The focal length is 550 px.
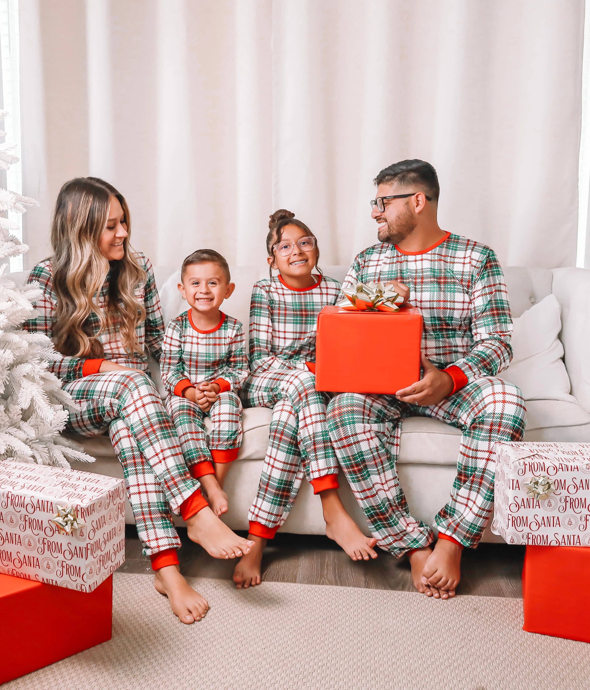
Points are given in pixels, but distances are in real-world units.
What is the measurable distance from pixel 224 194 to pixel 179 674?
179cm

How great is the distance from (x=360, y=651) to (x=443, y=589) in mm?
274

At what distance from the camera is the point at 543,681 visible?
977mm

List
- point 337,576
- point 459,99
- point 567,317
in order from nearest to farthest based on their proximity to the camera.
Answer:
point 337,576 → point 567,317 → point 459,99

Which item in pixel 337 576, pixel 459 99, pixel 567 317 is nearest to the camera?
pixel 337 576

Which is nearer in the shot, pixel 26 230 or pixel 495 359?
pixel 495 359

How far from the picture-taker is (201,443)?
1378mm

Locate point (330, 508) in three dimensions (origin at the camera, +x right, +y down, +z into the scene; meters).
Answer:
(0.09, 0.40, 1.35)

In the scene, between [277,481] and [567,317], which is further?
[567,317]

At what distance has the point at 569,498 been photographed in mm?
1065

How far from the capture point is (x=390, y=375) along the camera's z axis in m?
1.31

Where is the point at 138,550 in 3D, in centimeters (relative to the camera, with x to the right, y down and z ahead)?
(-41, 54, 144)

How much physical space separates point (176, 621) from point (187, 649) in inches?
3.9

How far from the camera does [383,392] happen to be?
1320 millimetres

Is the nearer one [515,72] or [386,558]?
[386,558]

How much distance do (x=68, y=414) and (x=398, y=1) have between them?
6.14 ft

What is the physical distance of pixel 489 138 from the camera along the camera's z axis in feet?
6.89

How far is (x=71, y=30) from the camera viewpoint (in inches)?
89.4

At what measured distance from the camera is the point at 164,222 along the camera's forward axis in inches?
90.0

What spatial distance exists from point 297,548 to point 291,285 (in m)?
0.77

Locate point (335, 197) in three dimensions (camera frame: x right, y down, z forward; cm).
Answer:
(16, -60, 222)

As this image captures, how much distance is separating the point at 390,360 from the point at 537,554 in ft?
1.64

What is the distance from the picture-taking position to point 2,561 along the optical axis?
1001 mm
